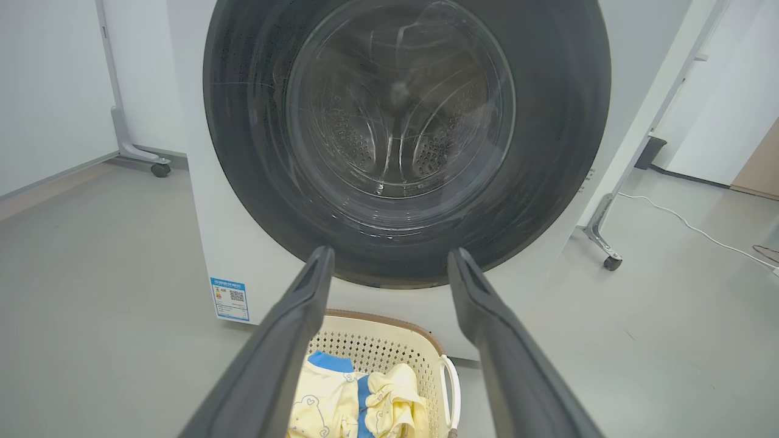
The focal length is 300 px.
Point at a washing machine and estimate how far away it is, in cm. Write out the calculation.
Pixel: (396, 117)
Endpoints: (192, 179), (599, 179)
Apparent size = 599 − 192 = 407 px
Physical size ≈ 61.5 cm
Distance from the camera = focal length × physical size / apparent size = 300 × 61.5 / 407 = 45.3 cm
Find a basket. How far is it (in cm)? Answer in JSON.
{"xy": [380, 341], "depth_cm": 56.5}
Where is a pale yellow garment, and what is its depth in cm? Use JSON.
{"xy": [396, 417], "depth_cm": 44.2}
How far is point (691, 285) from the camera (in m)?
1.146
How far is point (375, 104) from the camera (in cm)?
43.1
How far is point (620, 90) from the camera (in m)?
0.359
